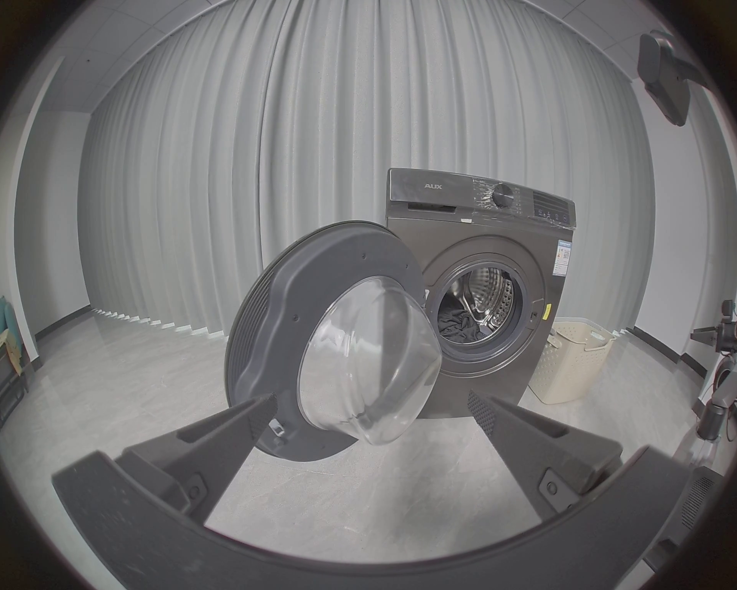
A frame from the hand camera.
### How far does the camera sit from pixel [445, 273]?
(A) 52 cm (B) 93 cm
A

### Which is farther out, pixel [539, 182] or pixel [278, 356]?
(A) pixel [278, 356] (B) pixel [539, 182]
B

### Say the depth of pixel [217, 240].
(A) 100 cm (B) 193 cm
A

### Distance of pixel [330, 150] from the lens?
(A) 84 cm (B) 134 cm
A

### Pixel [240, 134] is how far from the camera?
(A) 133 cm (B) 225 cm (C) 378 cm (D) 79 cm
D

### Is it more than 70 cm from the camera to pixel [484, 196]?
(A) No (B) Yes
A

